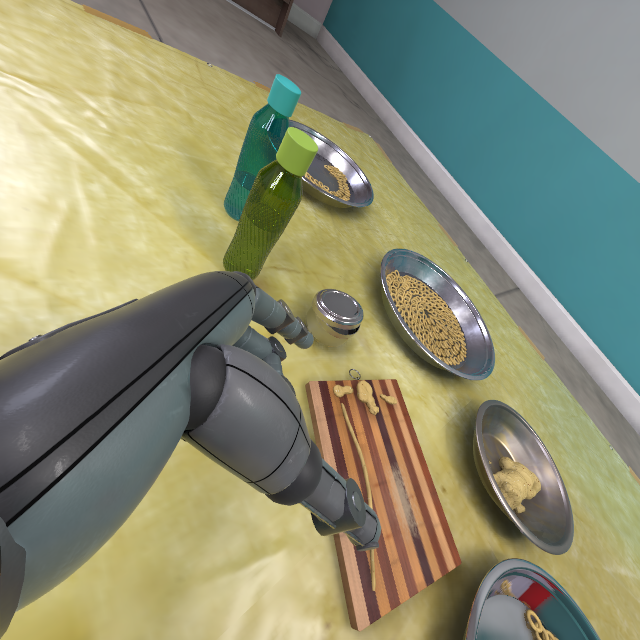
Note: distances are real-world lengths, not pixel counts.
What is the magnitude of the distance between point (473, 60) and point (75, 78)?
194.8cm

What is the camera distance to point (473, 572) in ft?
1.572

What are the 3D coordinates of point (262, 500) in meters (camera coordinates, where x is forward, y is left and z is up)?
(0.372, 0.077, -0.242)

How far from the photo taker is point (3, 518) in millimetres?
43

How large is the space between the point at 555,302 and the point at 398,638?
167.1 cm

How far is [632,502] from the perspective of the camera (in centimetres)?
92.5

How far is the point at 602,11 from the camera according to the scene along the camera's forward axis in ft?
3.966

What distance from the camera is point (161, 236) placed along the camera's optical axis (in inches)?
20.03

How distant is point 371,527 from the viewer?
0.458ft

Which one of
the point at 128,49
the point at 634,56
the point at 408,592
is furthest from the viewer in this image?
the point at 634,56

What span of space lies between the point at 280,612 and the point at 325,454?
0.589 ft

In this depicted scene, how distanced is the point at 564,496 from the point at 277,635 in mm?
685

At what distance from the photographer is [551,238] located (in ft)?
4.768

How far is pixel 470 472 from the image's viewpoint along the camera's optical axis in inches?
23.80

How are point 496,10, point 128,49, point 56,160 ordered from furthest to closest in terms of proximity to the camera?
point 496,10 → point 128,49 → point 56,160

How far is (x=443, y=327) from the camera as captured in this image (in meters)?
0.856

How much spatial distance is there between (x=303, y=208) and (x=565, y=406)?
1196 millimetres

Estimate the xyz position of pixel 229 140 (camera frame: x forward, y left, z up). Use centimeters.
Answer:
(80.2, 26.1, 51.8)

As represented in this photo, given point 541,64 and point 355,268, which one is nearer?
point 355,268

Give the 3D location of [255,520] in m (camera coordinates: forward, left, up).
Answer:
(0.357, 0.083, -0.258)

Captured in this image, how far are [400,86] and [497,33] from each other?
581mm

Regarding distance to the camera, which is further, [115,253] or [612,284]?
[612,284]

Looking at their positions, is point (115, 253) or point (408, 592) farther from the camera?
point (115, 253)
